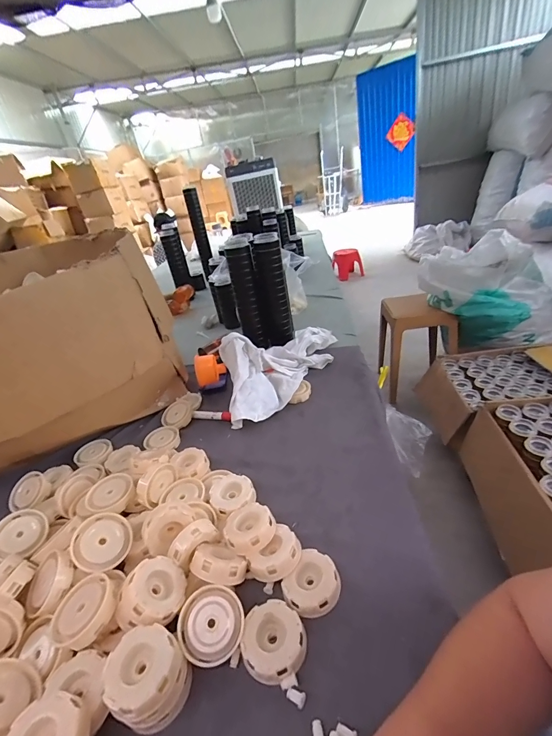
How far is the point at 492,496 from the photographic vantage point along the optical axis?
898 mm

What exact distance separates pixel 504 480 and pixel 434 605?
68.9 cm

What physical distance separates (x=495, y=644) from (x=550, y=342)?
4.708ft

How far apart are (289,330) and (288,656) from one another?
72.6 centimetres

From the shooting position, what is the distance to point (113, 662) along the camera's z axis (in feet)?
1.039

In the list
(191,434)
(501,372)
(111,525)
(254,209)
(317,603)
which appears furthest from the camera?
(254,209)

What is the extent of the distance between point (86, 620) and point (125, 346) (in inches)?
16.65

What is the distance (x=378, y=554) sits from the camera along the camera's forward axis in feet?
1.355

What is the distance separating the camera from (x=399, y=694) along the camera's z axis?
1.015 feet

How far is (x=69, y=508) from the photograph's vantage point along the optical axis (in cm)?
51.6

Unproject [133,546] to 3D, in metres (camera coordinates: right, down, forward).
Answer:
(-0.186, 0.233, 0.440)

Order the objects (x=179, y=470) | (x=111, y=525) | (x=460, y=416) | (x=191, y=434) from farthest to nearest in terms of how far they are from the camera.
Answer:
1. (x=460, y=416)
2. (x=191, y=434)
3. (x=179, y=470)
4. (x=111, y=525)

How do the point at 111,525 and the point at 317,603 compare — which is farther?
the point at 111,525

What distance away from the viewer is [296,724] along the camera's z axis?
0.299 m

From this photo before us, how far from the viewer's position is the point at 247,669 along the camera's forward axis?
0.336 m

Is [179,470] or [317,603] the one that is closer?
[317,603]

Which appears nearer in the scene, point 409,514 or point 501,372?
point 409,514

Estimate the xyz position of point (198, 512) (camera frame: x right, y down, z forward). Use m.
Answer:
(-0.106, 0.196, 0.458)

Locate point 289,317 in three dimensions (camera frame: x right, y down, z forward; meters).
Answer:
(0.036, -0.140, 0.927)

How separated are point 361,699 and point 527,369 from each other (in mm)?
1278

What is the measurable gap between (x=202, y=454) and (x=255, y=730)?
34.1cm

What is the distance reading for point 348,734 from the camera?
0.288m

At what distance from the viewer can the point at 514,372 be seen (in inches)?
48.78
